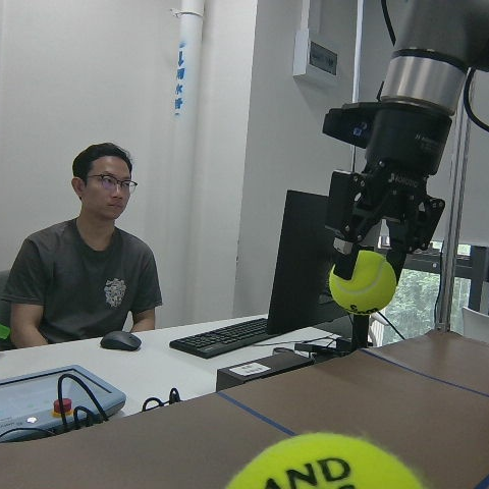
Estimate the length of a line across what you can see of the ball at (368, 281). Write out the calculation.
Real span: about 6.6 cm
Opposite edges: (335, 301), (392, 267)
Span in pixels = sqrt((392 - 335)^2 + (301 - 267)^2) = 66 px
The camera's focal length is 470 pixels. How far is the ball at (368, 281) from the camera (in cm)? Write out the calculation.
Distance = focal length * real span / span in pixels = 470 * 6.6 / 66 = 47.0 cm
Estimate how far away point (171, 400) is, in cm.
79.8
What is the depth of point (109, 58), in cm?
231.4
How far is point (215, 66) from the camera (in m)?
2.40
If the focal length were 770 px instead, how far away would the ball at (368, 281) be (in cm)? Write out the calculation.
Distance = focal length * real span / span in pixels = 770 * 6.6 / 66 = 77.0 cm
